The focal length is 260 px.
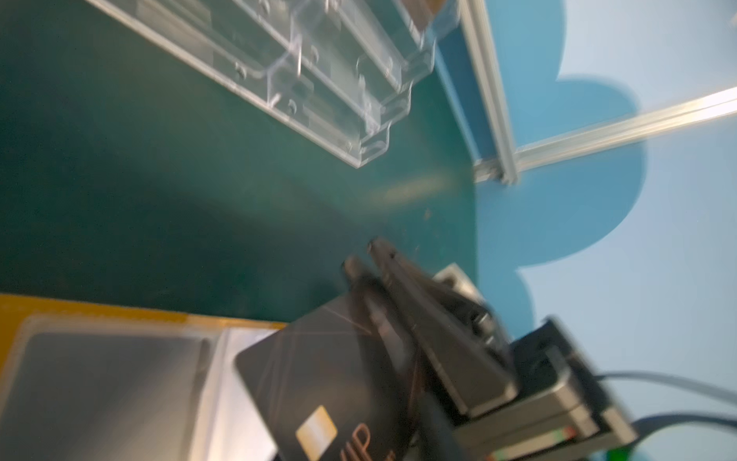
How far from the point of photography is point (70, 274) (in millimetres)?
88

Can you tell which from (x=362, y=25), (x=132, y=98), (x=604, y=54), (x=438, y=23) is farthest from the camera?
(x=604, y=54)

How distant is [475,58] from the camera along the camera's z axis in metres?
0.45

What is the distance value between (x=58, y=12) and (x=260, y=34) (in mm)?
76

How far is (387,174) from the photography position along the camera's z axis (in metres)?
0.30

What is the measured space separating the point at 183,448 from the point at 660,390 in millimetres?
672

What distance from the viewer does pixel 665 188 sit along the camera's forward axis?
1.729ft

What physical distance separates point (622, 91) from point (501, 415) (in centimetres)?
70.3

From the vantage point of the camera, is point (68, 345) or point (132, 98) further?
point (132, 98)

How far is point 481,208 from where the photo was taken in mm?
707

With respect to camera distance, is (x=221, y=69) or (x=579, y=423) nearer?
(x=579, y=423)

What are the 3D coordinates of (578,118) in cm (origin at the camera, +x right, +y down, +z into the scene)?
(45.2, -22.1, 59.8)

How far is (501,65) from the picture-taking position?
1.710 feet

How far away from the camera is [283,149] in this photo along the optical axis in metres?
0.18

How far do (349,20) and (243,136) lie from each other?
0.09 metres

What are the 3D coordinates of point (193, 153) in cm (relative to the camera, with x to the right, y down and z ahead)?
(-8.5, -3.4, 13.1)

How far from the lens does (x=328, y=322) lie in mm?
98
